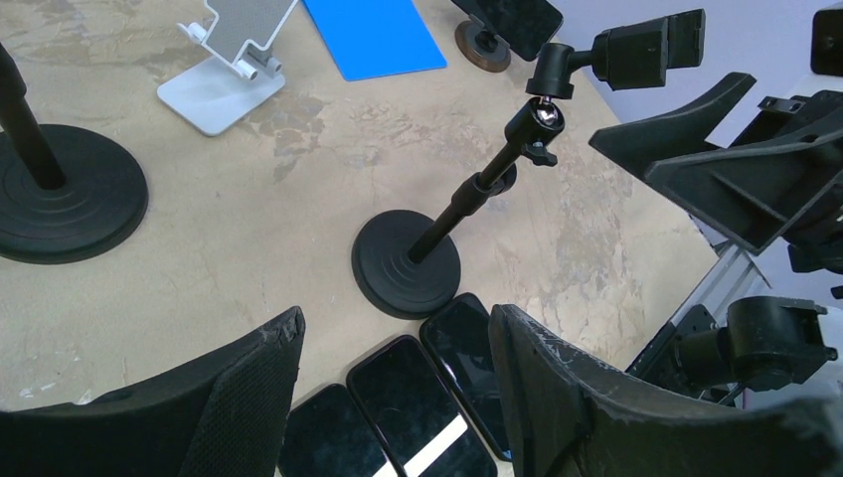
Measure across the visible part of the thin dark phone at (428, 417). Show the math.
Physical size ≈ 7.2 cm
Endpoints: (385, 445), (455, 401)
Size in the image = √((455 - 385)² + (445 - 401)²) = 83 px
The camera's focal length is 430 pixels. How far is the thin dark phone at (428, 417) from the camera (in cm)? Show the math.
Depth = focal length × physical size / size in the image = 430 × 7.2 / 83 = 37.3 cm
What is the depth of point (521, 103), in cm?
61.6
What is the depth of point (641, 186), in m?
0.666
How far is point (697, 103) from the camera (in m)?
0.311
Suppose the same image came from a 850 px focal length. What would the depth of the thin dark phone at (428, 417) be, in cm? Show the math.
Depth = focal length × physical size / size in the image = 850 × 7.2 / 83 = 73.7 cm
